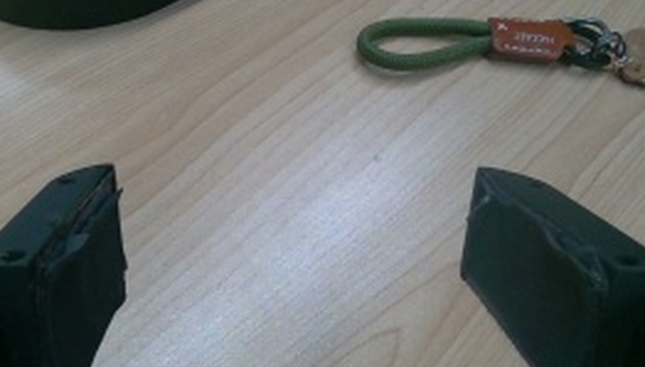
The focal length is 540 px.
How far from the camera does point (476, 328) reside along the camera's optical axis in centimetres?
19.0

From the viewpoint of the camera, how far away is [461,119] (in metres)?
0.243

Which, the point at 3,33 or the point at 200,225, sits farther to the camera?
the point at 3,33

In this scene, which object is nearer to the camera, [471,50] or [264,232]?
[264,232]

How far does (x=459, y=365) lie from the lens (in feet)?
0.596

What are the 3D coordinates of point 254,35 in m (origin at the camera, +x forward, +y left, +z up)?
(0.258, 0.033, 0.071)

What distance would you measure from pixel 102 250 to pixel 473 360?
0.455 ft

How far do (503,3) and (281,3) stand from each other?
0.375ft

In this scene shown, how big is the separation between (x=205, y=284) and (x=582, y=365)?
0.433ft

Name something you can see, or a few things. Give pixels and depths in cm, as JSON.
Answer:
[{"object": "orange tag", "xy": [532, 40], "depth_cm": 26.0}]

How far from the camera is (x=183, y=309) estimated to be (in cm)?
17.9

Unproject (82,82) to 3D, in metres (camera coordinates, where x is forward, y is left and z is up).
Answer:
(0.229, 0.107, 0.045)

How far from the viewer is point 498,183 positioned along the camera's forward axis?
0.103m

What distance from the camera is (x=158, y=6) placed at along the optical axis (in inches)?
10.18

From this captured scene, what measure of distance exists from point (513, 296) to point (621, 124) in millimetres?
190

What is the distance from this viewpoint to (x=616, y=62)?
10.64 inches

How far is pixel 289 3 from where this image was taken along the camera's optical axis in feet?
0.897

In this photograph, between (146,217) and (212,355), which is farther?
(146,217)
